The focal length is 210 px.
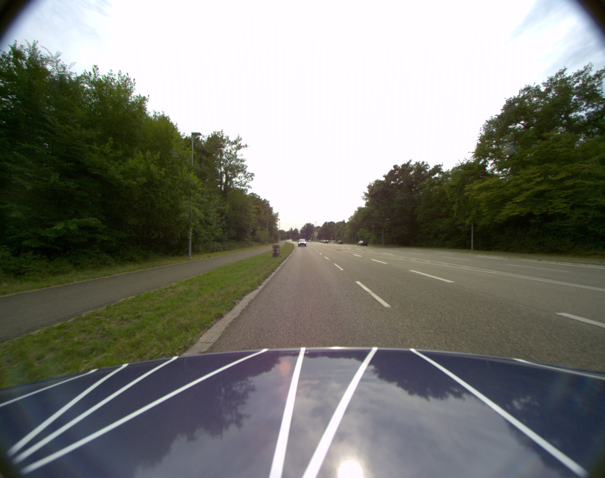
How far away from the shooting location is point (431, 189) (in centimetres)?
3709

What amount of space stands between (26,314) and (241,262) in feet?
33.8

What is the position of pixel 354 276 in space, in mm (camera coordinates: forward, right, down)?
(9635, 2294, 1606)

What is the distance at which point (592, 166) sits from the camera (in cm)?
1697

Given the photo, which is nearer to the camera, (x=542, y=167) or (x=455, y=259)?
(x=455, y=259)

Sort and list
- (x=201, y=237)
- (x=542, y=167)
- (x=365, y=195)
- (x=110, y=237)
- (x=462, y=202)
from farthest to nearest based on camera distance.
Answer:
(x=365, y=195) > (x=462, y=202) > (x=542, y=167) > (x=201, y=237) > (x=110, y=237)

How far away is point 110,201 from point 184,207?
11.3ft

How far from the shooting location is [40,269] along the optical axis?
6.98m

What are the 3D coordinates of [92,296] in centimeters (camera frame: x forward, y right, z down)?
(603, -600, 155)

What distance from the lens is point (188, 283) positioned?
8.07 metres

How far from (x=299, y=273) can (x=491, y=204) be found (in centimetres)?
2590

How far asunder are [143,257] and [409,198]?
4268cm

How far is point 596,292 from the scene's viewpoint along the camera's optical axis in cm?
657

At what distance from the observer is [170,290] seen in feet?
22.7

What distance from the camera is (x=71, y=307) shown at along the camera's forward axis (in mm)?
5108

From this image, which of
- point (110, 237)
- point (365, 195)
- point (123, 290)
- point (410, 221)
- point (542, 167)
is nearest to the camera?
point (123, 290)

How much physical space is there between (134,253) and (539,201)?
102 feet

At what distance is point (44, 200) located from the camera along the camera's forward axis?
8.63m

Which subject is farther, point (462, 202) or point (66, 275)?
point (462, 202)

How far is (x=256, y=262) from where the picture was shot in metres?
15.3

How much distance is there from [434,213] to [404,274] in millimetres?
32827

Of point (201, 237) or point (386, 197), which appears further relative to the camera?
point (386, 197)

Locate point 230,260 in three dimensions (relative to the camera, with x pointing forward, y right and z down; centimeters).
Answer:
(1646, -564, 144)
